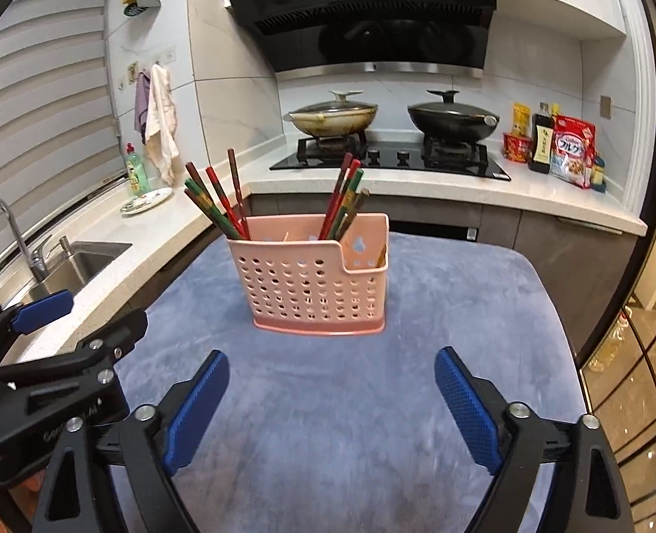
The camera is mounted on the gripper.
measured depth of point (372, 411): 27.7 centimeters
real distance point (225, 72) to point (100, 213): 69.3 centimeters
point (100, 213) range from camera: 80.9 centimeters
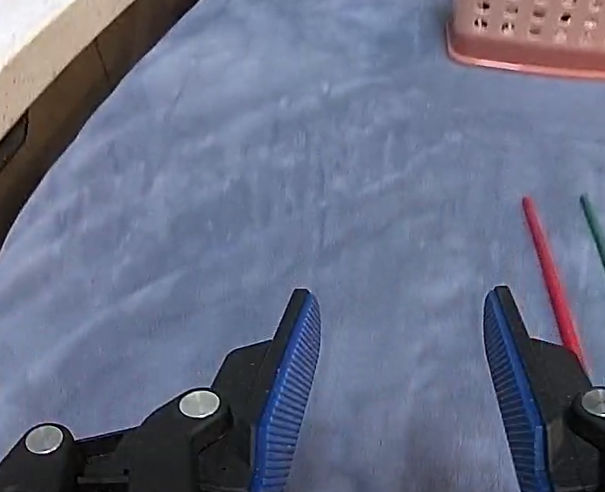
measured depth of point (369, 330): 23.8 centimeters
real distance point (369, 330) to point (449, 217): 7.7 centimeters
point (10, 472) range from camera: 7.1 centimeters
